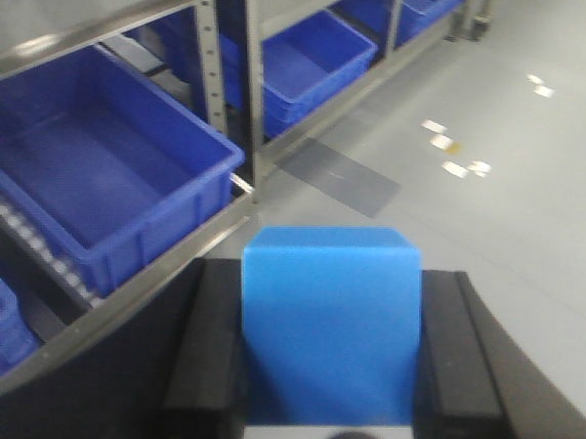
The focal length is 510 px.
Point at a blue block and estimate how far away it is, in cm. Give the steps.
Position in the image: (333, 293)
Edges: (331, 227), (331, 424)
Size in the image = 424 - 227 = 197 px
Real size ≈ 5.0 cm
Depth = focal length × real size / size in the image = 510 × 5.0 / 197 = 12.9 cm
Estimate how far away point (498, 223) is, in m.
1.441
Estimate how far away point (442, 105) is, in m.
1.840
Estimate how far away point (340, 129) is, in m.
1.702
